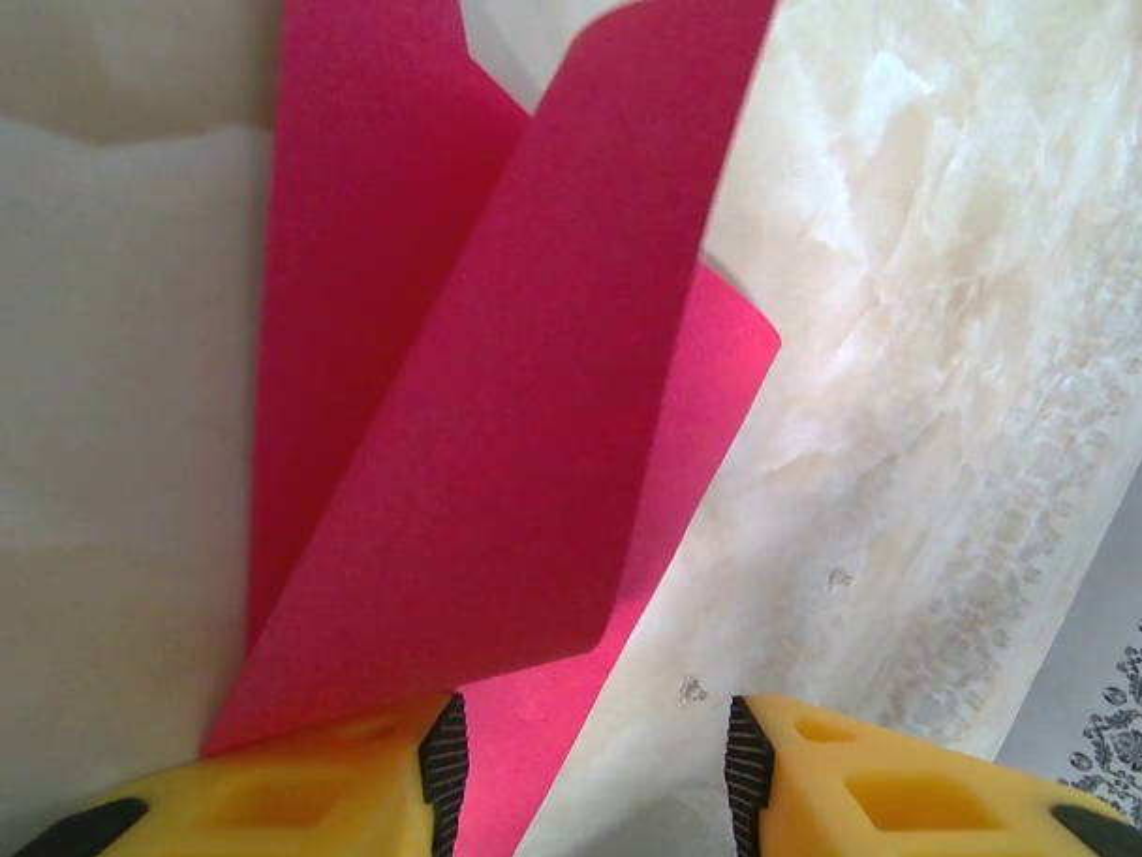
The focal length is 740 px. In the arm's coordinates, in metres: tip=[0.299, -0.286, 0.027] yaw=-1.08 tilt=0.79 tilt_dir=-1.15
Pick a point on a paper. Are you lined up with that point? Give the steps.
Paper: pixel (461, 559)
Spot straight below the gripper: (527, 673)
Error right in the image: about -0.010 m
Error up in the image: about 0.027 m
Image right, in the arm's axes = (cos(yaw), sin(yaw)) = (cos(-1.08), sin(-1.08)) = (0.471, -0.882)
Image up, in the arm's axes = (-sin(yaw), cos(yaw)) = (0.882, 0.471)
Move = error right * image right + error up * image up = -0.010 * (0.471, -0.882) + 0.027 * (0.882, 0.471) = (0.019, 0.022) m
Goal = tip + move = (0.299, -0.286) + (0.019, 0.022) = (0.318, -0.264) m
Length of the move = sqrt(0.019^2 + 0.022^2) = 0.029 m
Lined up (within 0.02 m)? 0.029 >= 0.02, so no
